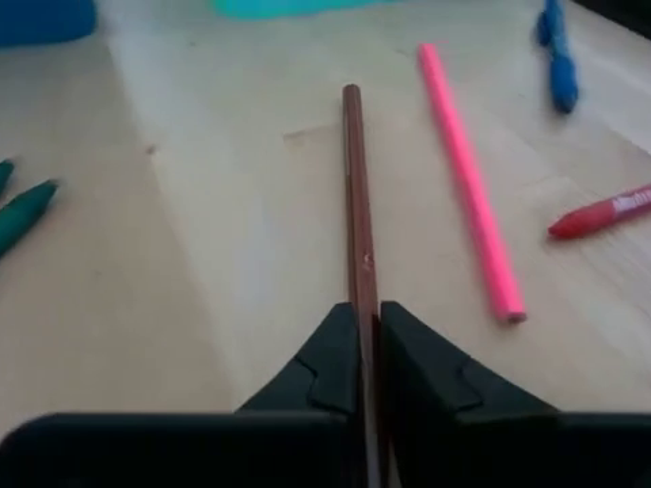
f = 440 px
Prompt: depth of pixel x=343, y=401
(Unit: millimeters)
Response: Roughly 60 millimeters.

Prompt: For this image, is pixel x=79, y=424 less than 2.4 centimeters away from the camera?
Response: no

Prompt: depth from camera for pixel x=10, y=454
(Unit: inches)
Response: Pixel x=10, y=454 sits about 1.4 inches away.

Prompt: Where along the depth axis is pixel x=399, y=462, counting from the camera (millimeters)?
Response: 83 millimeters, roughly.

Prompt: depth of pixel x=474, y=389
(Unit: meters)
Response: Pixel x=474, y=389 sits about 0.064 meters away.

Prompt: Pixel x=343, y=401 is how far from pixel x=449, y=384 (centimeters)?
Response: roughly 1.7 centimeters

